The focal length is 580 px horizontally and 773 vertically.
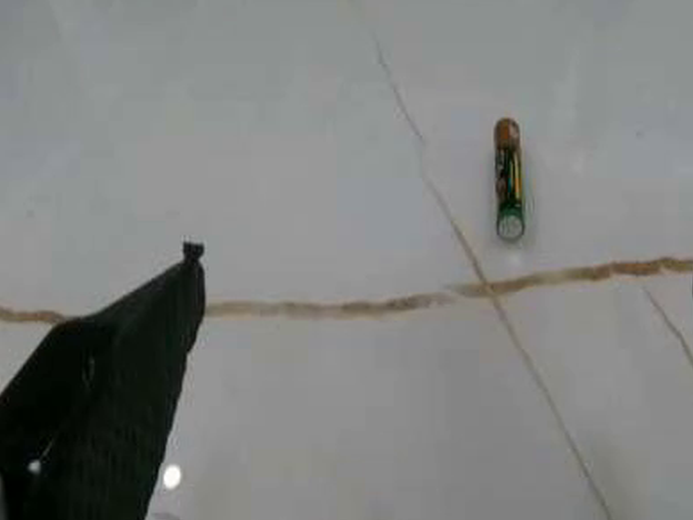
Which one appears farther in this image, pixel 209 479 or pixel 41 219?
pixel 41 219

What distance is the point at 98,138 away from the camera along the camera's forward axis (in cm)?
29.6

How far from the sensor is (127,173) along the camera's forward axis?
27.3cm

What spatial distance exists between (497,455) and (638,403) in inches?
1.60

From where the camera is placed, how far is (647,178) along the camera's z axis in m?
0.20

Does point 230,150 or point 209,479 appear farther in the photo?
point 230,150

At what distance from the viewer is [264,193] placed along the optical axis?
0.24m

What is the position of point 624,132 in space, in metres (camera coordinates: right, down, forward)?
(0.107, -0.037, 0.212)

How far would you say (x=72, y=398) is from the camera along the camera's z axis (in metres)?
0.08

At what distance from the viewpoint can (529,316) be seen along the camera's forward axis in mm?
177

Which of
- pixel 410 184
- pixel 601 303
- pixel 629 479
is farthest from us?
pixel 410 184

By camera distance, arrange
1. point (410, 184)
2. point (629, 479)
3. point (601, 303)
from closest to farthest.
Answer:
point (629, 479) → point (601, 303) → point (410, 184)

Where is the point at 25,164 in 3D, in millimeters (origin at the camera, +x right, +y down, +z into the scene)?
(-160, -36, 299)

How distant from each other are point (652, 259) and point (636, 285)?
11mm

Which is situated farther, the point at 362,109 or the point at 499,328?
the point at 362,109

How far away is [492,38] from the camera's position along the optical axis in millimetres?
268

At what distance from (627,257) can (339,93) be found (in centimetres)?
14.2

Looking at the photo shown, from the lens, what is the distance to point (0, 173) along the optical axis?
301 millimetres

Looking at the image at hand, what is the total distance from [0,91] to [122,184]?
13.9cm

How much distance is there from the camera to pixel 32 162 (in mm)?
298

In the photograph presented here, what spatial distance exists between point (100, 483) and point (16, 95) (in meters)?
0.32

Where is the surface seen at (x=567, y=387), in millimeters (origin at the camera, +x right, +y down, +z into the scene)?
(64, 27, 161)
